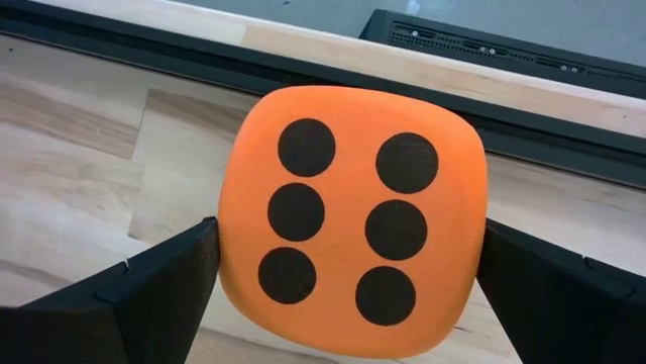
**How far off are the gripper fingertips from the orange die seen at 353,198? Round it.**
2 cm.

